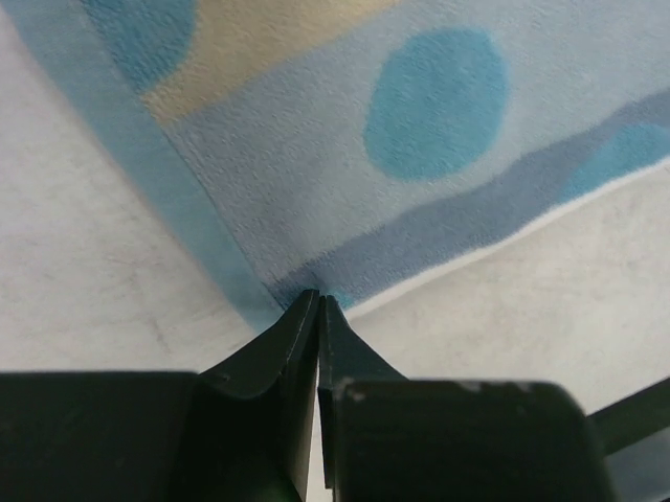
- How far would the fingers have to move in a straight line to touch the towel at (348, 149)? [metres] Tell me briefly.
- Something like 0.057 meters.
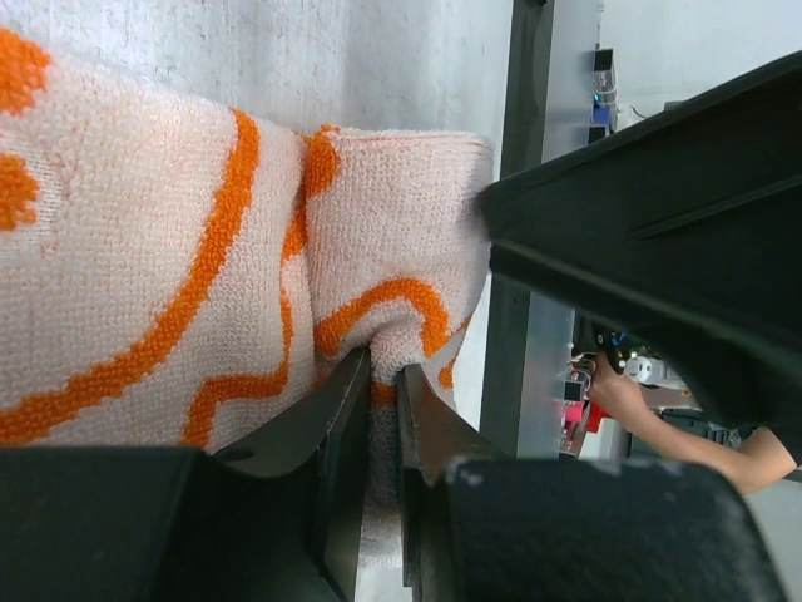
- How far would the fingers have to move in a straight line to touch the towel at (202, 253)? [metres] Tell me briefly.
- Something like 0.065 meters.
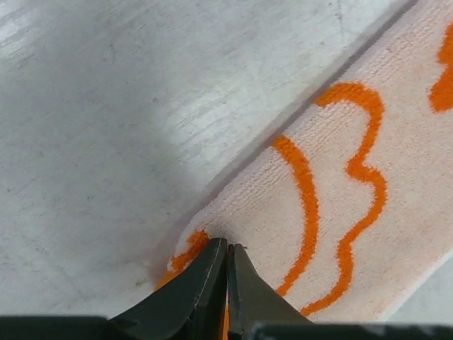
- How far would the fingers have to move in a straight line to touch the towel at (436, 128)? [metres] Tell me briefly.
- Something like 0.100 meters.
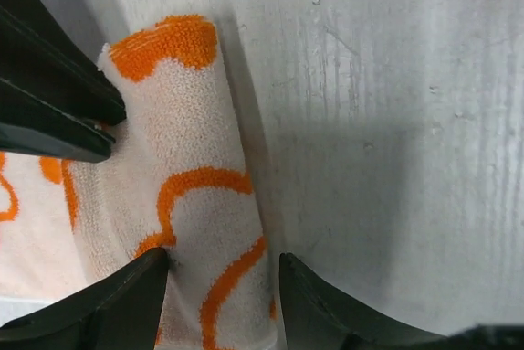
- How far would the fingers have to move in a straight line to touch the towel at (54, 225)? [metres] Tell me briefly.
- Something like 0.109 meters.
